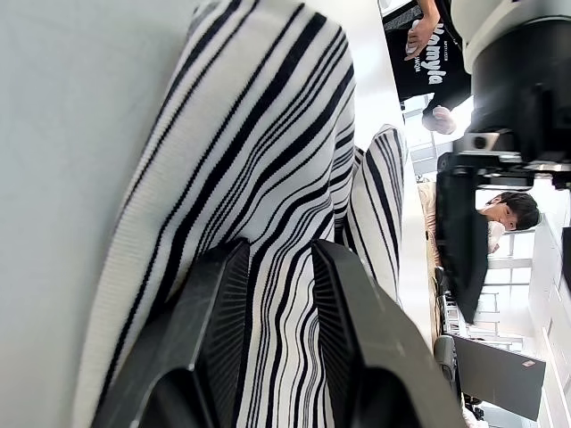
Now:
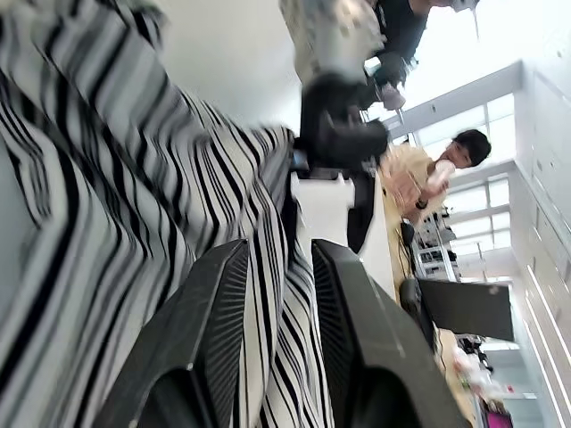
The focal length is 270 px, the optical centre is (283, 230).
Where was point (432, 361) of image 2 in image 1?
on the gripper
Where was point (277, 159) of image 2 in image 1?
moved
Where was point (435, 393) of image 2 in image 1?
on the gripper
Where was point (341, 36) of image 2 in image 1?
hidden
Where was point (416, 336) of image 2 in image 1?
on the gripper
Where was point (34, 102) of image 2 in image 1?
moved
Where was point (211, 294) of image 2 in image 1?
on the gripper
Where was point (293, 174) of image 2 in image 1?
moved
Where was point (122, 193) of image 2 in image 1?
moved
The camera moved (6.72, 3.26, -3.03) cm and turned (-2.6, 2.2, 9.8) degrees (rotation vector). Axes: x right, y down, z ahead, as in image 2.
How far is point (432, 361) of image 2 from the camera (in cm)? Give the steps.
Match in image 1: it moves with the camera, so can't triangulate
Depth ≈ 5.3 cm
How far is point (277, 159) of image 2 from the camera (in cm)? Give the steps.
Match in image 1: it moved, so can't triangulate
Depth ≈ 22.1 cm
